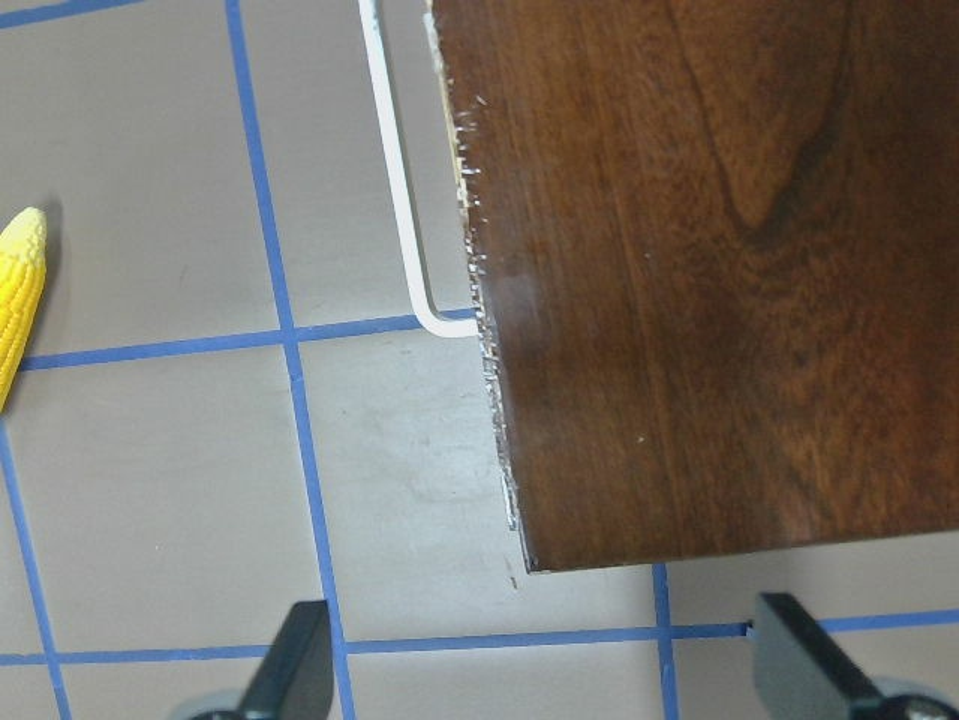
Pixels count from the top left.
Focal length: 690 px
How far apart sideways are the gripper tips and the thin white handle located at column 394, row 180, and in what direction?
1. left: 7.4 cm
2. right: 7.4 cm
1
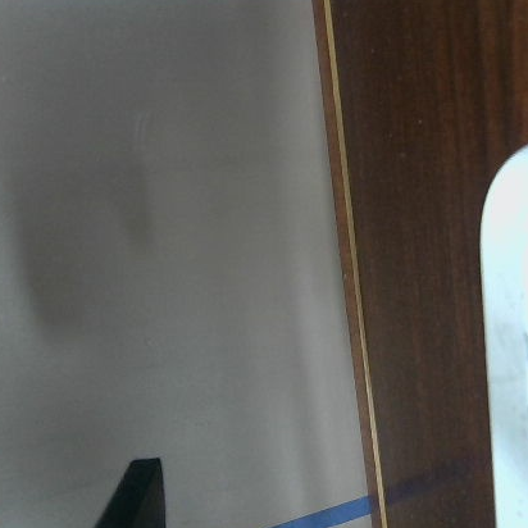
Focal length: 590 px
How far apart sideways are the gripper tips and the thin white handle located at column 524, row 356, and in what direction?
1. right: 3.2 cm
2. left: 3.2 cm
1
